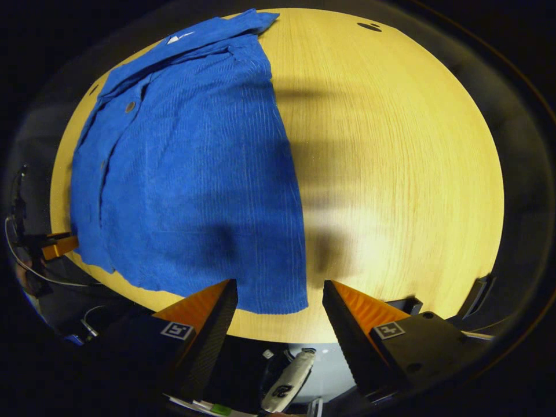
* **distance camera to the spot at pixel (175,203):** 158 mm
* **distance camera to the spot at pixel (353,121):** 145 mm
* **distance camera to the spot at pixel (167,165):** 159 mm
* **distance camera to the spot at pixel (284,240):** 146 mm
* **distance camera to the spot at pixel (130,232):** 169 mm
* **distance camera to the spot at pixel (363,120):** 143 mm
